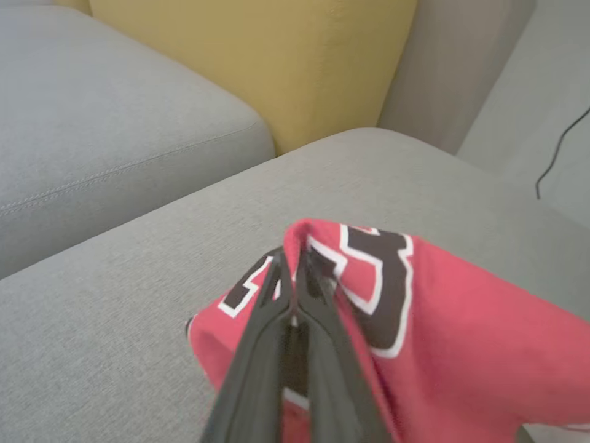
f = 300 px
camera-to-spot at pixel x=251, y=210 distance (cm) = 35
camera-to-spot at pixel x=380, y=222 distance (cm) = 36
camera-to-spot at pixel x=159, y=273 distance (cm) = 27
camera-to-spot at pixel x=110, y=96 distance (cm) = 56
camera-to-spot at pixel x=464, y=70 distance (cm) = 67
camera-to-spot at pixel x=144, y=322 distance (cm) = 23
Euclidean the spot at pixel x=464, y=70–the spot at pixel x=380, y=222 (cm) = 54
the spot at pixel x=534, y=277 range from camera (cm) = 34
